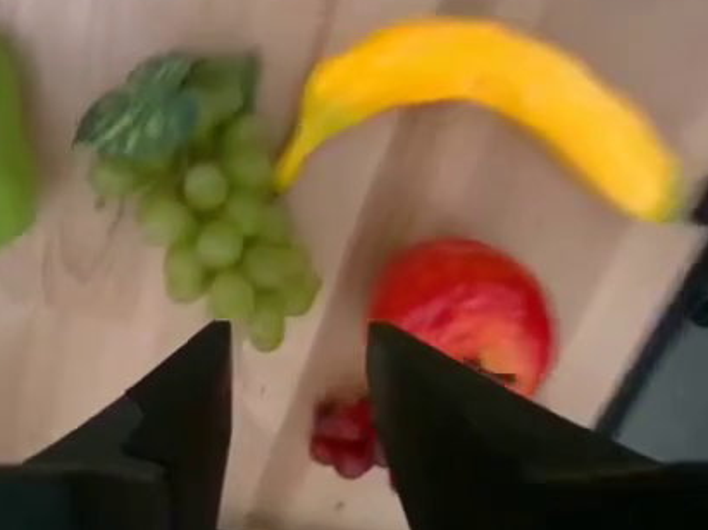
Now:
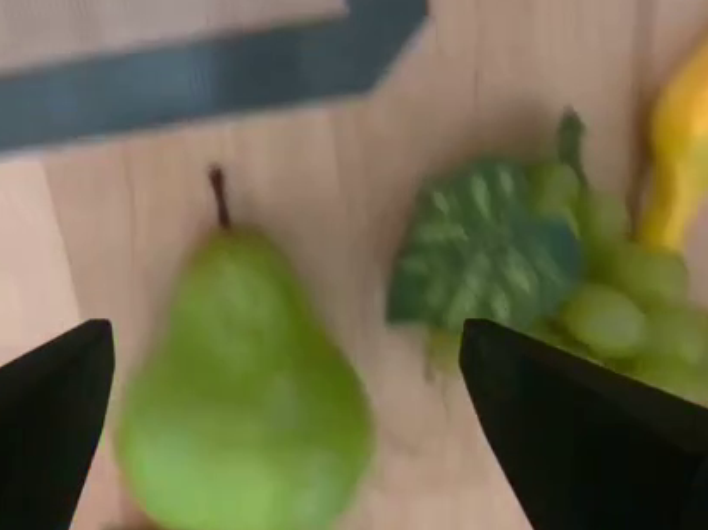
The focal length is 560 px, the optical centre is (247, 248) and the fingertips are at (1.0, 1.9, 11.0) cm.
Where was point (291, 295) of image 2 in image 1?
[1, 84]
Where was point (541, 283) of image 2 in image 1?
[163, 135]
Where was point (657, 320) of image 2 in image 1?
[233, 195]
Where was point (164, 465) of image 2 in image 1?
out of view
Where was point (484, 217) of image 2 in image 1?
[153, 84]
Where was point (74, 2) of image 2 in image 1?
out of view
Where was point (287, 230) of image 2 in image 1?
[33, 53]
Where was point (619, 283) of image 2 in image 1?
[224, 165]
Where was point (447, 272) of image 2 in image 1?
[115, 110]
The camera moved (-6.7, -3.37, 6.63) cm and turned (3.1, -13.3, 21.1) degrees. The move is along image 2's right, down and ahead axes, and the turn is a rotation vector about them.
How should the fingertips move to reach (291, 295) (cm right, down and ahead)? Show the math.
In image 1: (1, 84)
Lens distortion: small
Without the rotation = (1, 84) rotated by (-3.1, 13.3, -21.1) degrees = (111, 195)
Disparity in x = 111 - 291 = -180 px
Pixels from centre = 111 - 247 = -136 px
Depth = (focal length · move right - pixels from centre · move ahead) / disparity = (560 · (-6.7) - (-136) · 6.63) / (-180) = (-3752 - (-901.68)) / (-180) = -2850.32 / (-180) = 15.8 cm
Right of the camera = (x - centre x) · depth / focal length = (291 - 247) · 15.8 / 560 = 1.2 cm
Down from the camera = (y - centre y) · depth / focal length = (295 - 248) · 15.8 / 560 = 1.3 cm
Offset = (right, down, depth) - fingertips = (1.2, 1.3, 15.8) - (1.0, 1.9, 11.0) = (0.2, -0.6, 4.8) cm
Between the fingers? no
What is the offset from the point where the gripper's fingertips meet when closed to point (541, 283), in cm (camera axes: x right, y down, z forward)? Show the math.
In image 1: (163, 135)
Lens distortion: small
Without the rotation = (163, 135) rotated by (-3.1, 13.3, -21.1) degrees = (262, 181)
Disparity in x = 262 - 541 = -279 px
Pixels from centre = 262 - 247 = 15 px
Depth = (focal length · move right - pixels from centre · move ahead) / disparity = (560 · (-6.7) - 15 · 6.63) / (-279) = (-3752 - 99.45) / (-279) = -3851.45 / (-279) = 13.8 cm
Right of the camera = (x - centre x) · depth / focal length = (541 - 247) · 13.8 / 560 = 7.2 cm
Down from the camera = (y - centre y) · depth / focal length = (283 - 248) · 13.8 / 560 = 0.9 cm
Offset = (right, down, depth) - fingertips = (7.2, 0.9, 13.8) - (1.0, 1.9, 11.0) = (6.2, -1.0, 2.8) cm
Between the fingers? no
